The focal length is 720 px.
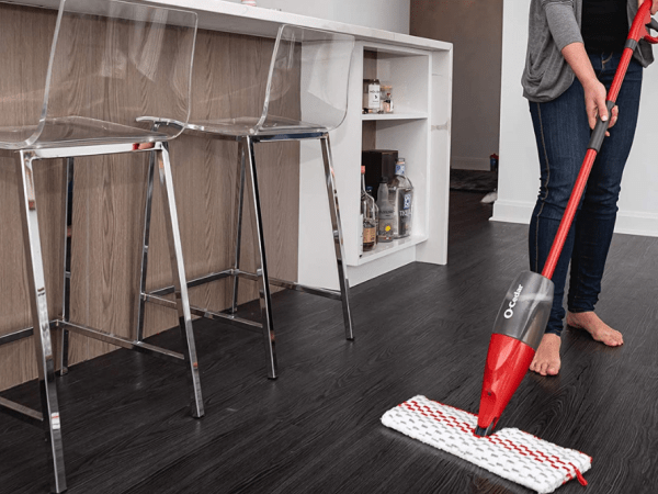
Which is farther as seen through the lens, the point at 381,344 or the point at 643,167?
the point at 643,167

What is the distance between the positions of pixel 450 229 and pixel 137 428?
2.48 meters

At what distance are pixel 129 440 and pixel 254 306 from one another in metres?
0.92

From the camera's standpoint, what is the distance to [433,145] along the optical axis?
2700 millimetres

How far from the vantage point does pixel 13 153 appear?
3.86 feet

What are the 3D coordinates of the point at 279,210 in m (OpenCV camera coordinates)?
(-0.16, -0.12, 2.30)

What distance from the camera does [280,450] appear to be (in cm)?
130

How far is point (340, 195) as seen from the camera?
229 centimetres

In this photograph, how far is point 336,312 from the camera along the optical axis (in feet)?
7.11

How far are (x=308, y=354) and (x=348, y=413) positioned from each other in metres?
0.36

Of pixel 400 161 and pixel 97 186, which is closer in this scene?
pixel 97 186

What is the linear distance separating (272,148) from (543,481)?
138 cm

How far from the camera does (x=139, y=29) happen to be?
49.4 inches

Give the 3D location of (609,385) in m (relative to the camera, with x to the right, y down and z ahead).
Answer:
(0.63, 0.31, 1.61)

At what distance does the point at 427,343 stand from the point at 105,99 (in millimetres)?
1044

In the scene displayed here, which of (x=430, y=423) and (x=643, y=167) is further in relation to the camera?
(x=643, y=167)

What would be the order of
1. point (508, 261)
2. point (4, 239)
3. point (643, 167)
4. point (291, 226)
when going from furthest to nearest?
1. point (643, 167)
2. point (508, 261)
3. point (291, 226)
4. point (4, 239)

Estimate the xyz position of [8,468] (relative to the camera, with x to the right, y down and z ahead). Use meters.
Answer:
(-0.55, 0.38, 1.23)

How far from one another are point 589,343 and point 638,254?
1.33m

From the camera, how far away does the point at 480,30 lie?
20.3 feet

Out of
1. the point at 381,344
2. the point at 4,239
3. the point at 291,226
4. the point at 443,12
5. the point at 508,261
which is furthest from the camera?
the point at 443,12

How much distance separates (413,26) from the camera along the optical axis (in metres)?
6.58

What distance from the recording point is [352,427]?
4.60ft
